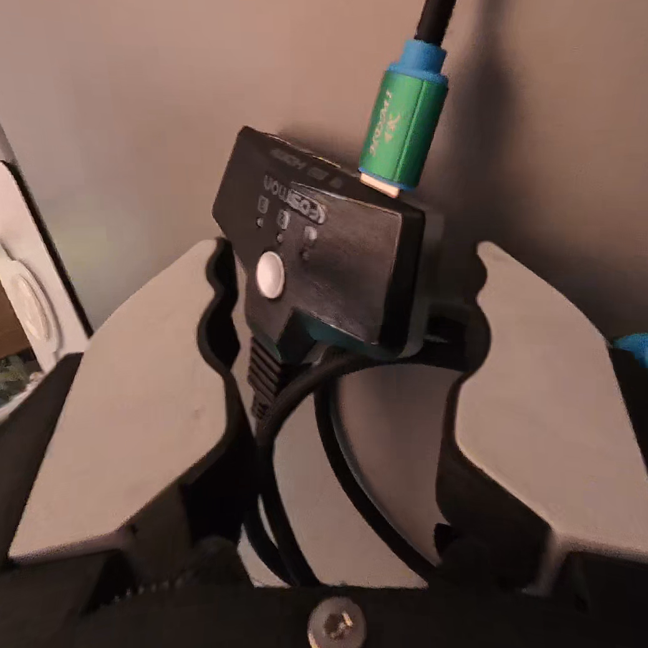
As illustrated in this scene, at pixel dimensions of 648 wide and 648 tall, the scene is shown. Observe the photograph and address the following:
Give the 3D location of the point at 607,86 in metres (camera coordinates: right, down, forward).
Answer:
(0.063, -0.053, 0.102)

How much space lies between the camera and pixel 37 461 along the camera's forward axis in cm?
7.6

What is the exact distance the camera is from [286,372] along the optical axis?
0.544ft

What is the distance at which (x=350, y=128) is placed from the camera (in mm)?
153

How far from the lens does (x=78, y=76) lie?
25.6cm

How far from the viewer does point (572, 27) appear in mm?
101

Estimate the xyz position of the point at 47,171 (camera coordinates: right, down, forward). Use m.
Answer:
(-0.180, -0.104, 0.334)

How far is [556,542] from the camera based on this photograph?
2.45 inches

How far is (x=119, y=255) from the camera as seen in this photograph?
309mm

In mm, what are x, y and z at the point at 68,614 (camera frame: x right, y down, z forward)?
(-27, 31, 60)

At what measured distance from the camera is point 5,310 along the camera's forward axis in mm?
2465

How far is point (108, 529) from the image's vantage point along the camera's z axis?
0.067 metres
